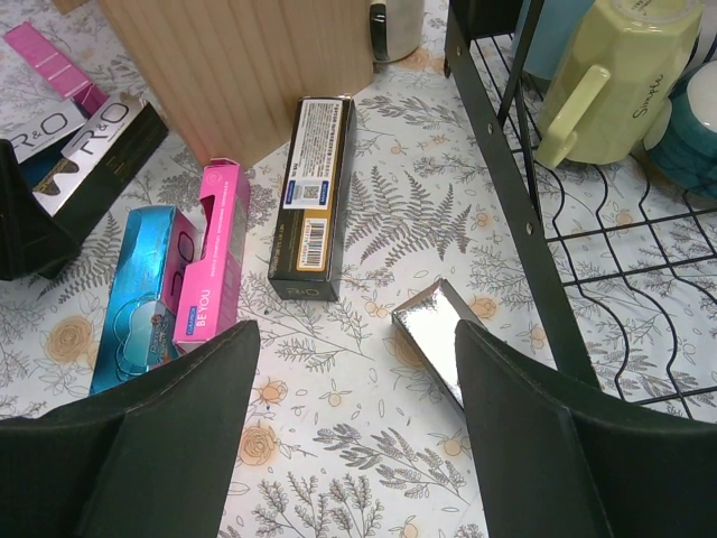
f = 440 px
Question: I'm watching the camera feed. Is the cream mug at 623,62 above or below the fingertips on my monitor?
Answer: above

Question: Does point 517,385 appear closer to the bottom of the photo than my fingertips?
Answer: yes

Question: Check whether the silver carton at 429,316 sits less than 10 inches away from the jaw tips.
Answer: yes

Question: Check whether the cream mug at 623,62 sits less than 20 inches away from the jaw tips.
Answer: yes

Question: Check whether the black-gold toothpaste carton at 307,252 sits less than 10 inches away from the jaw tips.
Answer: yes

